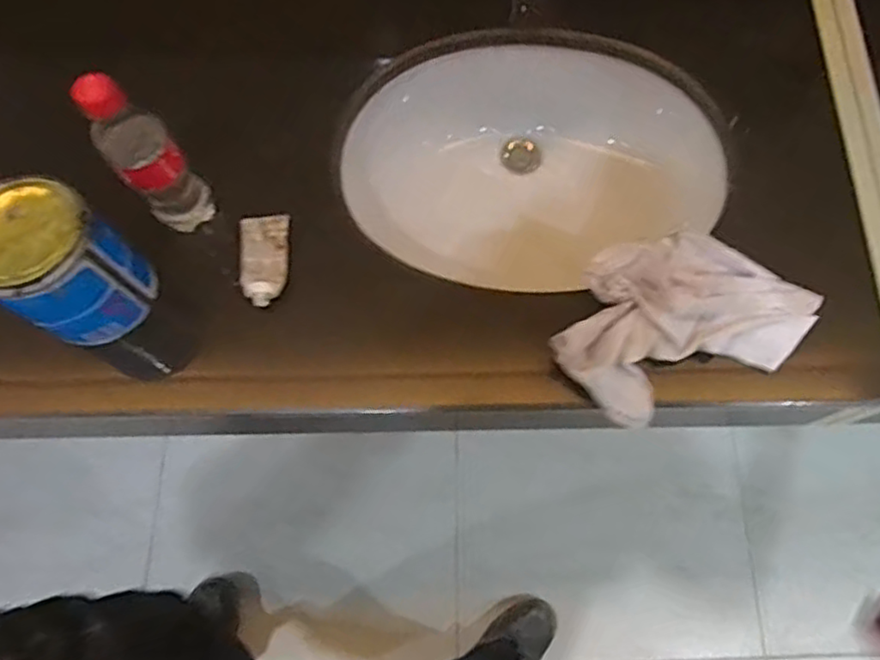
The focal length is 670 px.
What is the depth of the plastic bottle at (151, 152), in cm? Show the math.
Opposite edges: (83, 74), (198, 226)
Real size ≈ 16.9 cm
Apparent size = sqrt((198 - 83)^2 + (226 - 74)^2) = 191 px
Depth = focal length * real size / apparent size = 670 * 16.9 / 191 = 59.3 cm
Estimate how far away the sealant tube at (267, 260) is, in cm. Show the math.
Opposite edges: (265, 215), (264, 308)
Real size ≈ 9.2 cm
Apparent size = sqrt((265 - 264)^2 + (308 - 215)^2) = 93 px
Depth = focal length * real size / apparent size = 670 * 9.2 / 93 = 66.3 cm
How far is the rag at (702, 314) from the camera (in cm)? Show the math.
Opposite edges: (588, 267), (778, 369)
Real size ≈ 21.2 cm
Apparent size = sqrt((778 - 588)^2 + (369 - 267)^2) = 216 px
Depth = focal length * real size / apparent size = 670 * 21.2 / 216 = 65.8 cm
